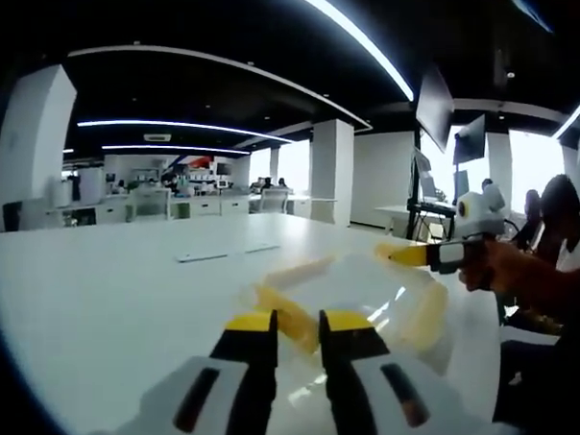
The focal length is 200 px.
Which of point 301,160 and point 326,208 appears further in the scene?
point 301,160

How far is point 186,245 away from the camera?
1.811 feet

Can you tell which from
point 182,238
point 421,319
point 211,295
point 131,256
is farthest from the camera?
point 182,238

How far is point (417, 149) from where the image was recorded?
771mm

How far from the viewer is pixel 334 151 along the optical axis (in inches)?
183.49

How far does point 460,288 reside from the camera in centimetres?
29.4

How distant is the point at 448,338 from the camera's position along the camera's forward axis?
170 mm

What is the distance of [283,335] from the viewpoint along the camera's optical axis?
0.720 feet

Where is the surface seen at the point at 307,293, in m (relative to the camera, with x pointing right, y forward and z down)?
(0.030, 0.334, 0.132)

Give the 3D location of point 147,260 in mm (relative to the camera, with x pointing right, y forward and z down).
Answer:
(-351, 398, 106)

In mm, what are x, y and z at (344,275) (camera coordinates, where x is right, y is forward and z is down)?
(117, 413, 125)

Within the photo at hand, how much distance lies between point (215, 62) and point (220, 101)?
1511mm

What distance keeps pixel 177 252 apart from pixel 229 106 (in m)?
4.640

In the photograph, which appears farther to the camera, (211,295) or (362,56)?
(362,56)

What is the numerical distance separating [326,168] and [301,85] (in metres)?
2.282

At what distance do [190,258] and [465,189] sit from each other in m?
1.759

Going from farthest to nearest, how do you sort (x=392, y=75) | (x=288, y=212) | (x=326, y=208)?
(x=326, y=208) → (x=288, y=212) → (x=392, y=75)

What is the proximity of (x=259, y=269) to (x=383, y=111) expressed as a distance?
502.0cm

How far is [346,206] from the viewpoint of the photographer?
5.122 m

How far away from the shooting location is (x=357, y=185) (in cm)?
596.2

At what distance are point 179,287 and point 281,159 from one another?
7.168 m

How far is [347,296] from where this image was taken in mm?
323

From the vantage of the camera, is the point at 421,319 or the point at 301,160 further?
the point at 301,160
